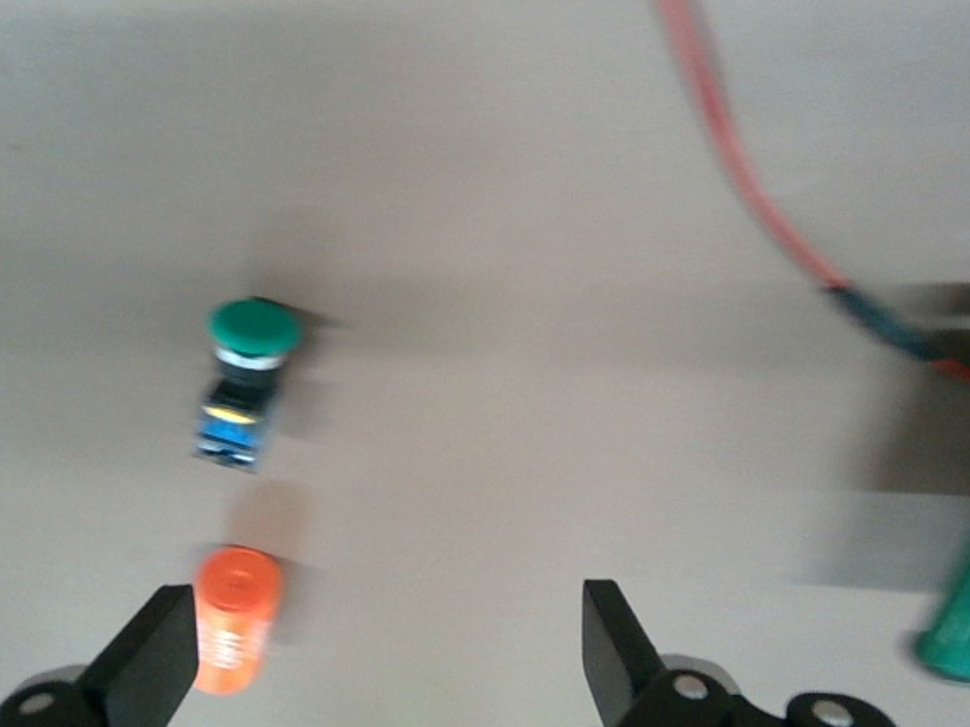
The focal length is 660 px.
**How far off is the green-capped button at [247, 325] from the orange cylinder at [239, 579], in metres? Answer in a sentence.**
distance from the orange cylinder at [239, 579] to the green-capped button at [247, 325] is roughly 0.168 m

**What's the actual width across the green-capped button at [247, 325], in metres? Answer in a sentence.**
The breadth of the green-capped button at [247, 325] is about 0.039 m.

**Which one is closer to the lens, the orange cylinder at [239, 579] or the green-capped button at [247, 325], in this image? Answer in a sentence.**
When the orange cylinder at [239, 579] and the green-capped button at [247, 325] are compared by distance to the camera, the closer is the green-capped button.

